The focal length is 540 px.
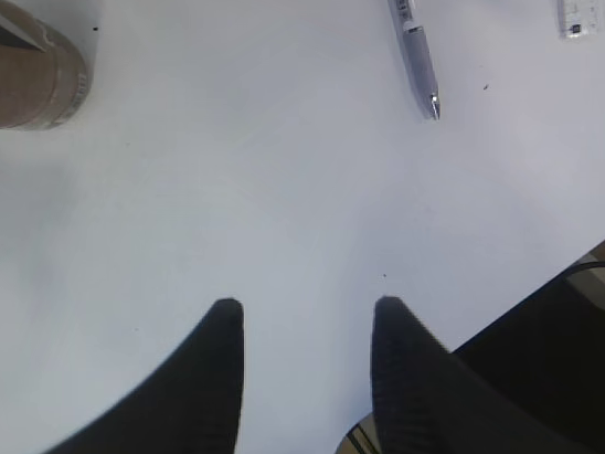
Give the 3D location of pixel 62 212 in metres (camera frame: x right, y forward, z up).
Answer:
(-0.141, 0.320, 0.009)

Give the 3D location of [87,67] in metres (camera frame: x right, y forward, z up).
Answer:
(-0.123, 0.307, 0.091)

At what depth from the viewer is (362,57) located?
325mm

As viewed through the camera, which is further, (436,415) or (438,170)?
(438,170)

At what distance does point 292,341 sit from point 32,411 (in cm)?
16.2

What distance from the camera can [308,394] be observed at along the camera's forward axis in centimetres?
35.8

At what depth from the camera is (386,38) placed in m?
0.32

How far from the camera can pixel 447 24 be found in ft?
1.07

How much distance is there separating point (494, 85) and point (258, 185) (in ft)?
0.52

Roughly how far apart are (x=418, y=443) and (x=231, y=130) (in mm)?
262

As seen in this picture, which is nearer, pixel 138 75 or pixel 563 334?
pixel 138 75

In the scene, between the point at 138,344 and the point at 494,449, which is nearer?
the point at 494,449

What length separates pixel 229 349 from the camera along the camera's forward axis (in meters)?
0.10

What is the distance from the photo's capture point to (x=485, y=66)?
33.4 centimetres

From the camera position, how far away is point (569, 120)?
13.65 inches

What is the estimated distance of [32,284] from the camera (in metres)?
0.33

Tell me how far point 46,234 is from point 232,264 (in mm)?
110

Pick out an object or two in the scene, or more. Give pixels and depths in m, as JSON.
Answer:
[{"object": "coffee", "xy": [11, 67], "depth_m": 0.217}]
